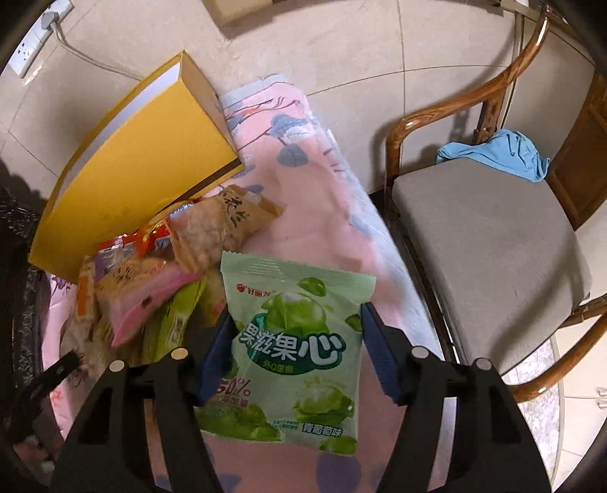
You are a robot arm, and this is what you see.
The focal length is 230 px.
which is nearer, the pink cloth at column 314, row 197 or the green grape-candy bag at column 296, row 325
=> The green grape-candy bag
What distance is the spot at pixel column 294, row 327 from the camera at?
=> Around 9.5 cm
The green grape-candy bag at column 296, row 325 from the spot at pixel column 294, row 327, distance?
=> Around 0.1 cm
How much distance lies between the pink cloth at column 314, row 197 and the spot at pixel column 265, row 357, point to point?
=> Around 13.3 cm
So how far is the grey seat at column 485, row 242 from the yellow box at column 144, row 159?
=> Around 53.3 cm
How far does the yellow box at column 144, row 159 lie from the point of view of this shot?
=> Around 15.9 cm
Camera-to-spot at pixel column 265, row 357 range?
=> Around 8.8 cm
Estimate the distance between the camera and the spot at pixel column 337, row 322.
=> Around 10.0 cm
